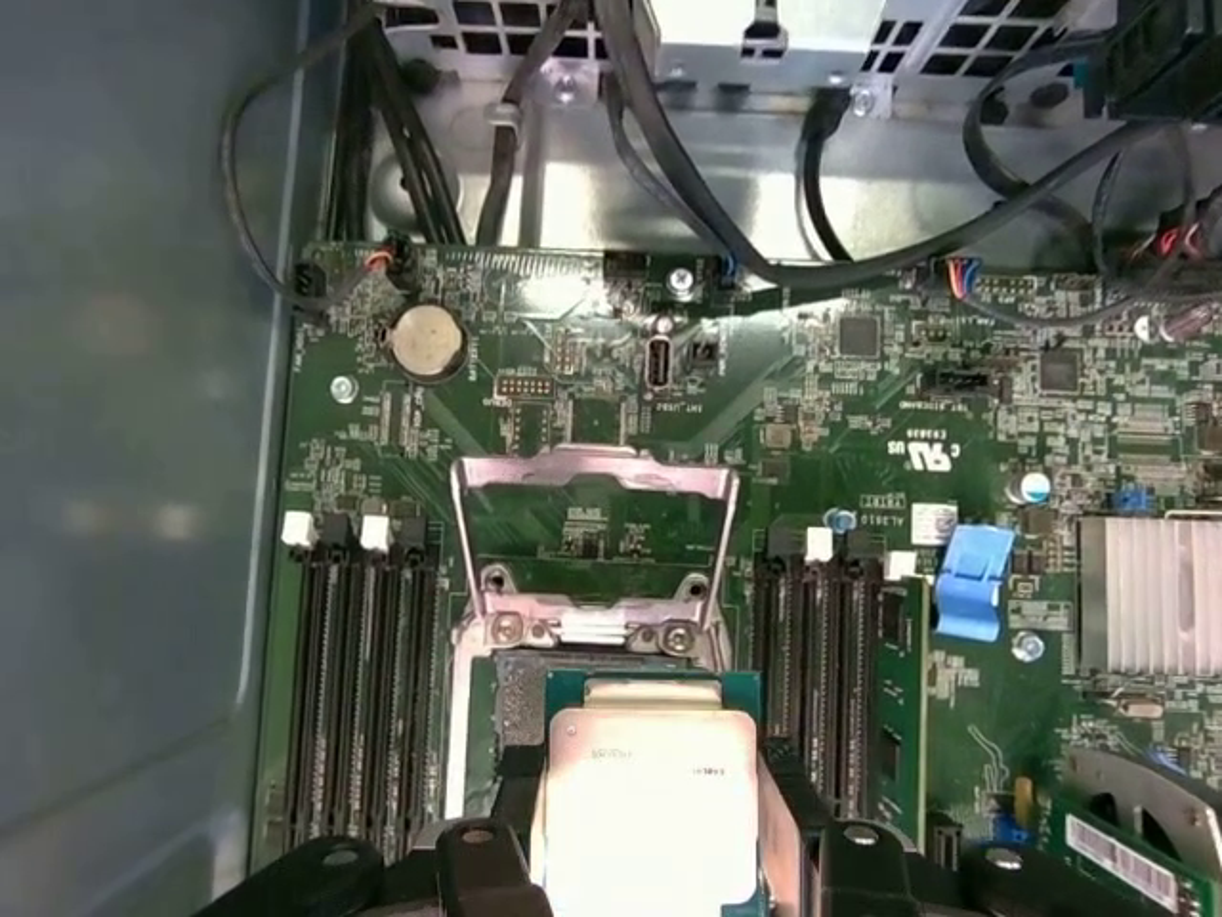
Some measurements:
- Which way in the image, up or down, should the robot move the green circuit board located at 892,409 to put it at the blue connector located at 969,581?
- Down.
- Picture the camera frozen in place: which way must the green circuit board located at 892,409 move to reach the horizontal centre of the image?
- Left.
- Give the horizontal direction the blue connector has to move in to be centred in the image.
- Left.
